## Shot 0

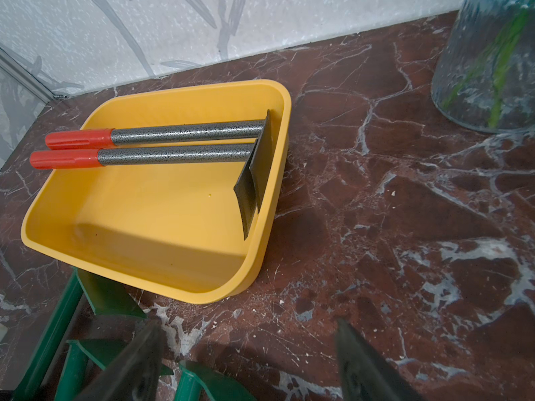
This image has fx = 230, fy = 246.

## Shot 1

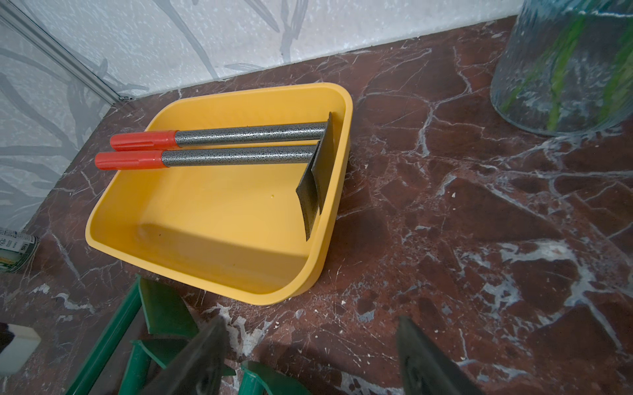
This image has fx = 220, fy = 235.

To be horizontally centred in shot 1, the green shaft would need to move right.
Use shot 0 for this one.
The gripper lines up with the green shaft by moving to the left.
